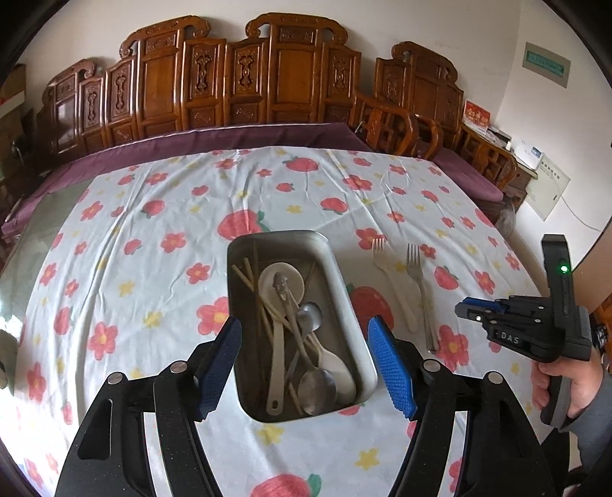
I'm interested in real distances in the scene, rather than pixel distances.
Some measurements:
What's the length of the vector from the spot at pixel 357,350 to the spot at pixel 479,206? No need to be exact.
1.15 metres
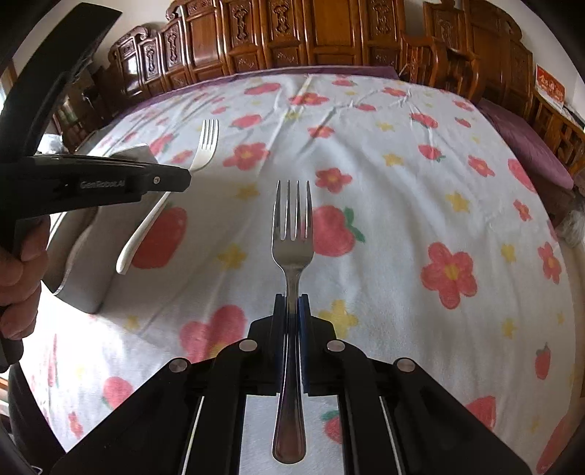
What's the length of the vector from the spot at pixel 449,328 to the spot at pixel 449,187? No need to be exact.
0.15 metres
